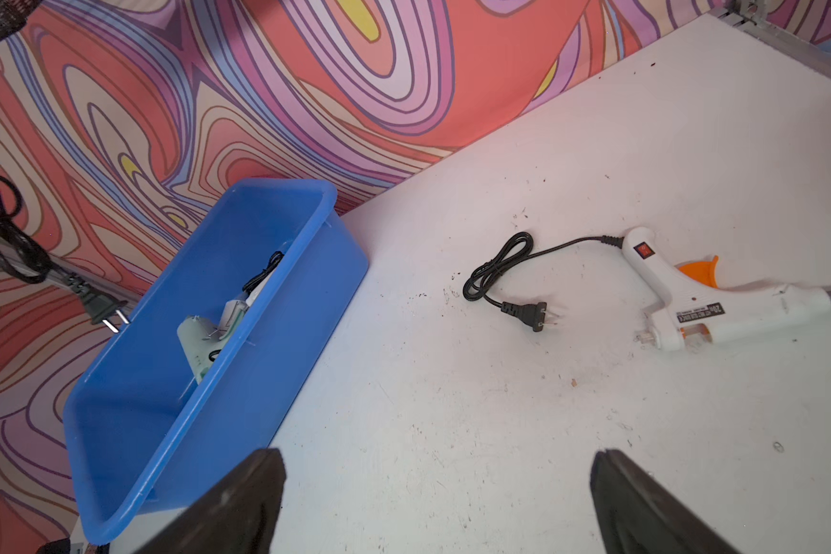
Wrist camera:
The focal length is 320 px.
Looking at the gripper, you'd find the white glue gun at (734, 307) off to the right in this shot.
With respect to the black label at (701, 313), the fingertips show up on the left side of the frame.
